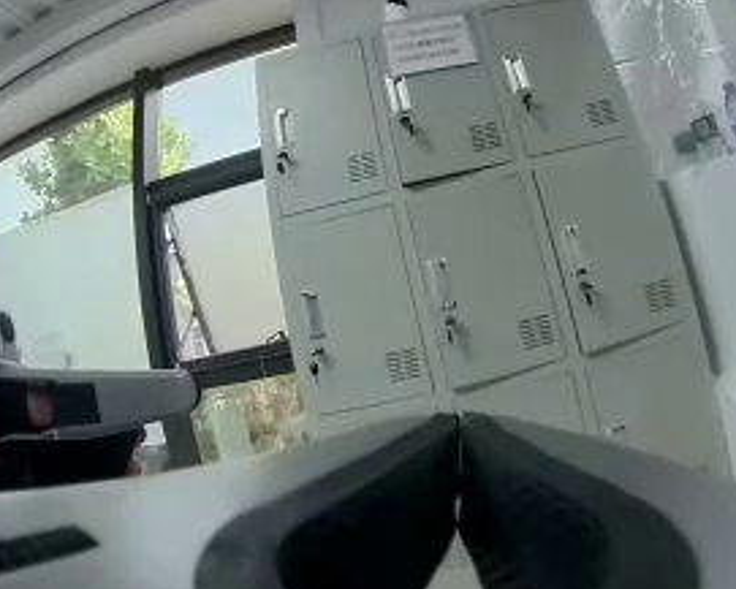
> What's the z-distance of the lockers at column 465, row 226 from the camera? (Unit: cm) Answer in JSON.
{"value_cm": 85.8}
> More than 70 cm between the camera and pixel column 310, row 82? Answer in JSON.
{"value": true}
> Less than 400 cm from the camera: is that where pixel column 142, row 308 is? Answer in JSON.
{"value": true}
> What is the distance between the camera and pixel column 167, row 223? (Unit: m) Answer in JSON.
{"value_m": 1.903}
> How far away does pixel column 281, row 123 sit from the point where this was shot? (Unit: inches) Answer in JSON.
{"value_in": 38.0}
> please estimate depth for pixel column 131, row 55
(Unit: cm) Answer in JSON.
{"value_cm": 181.2}
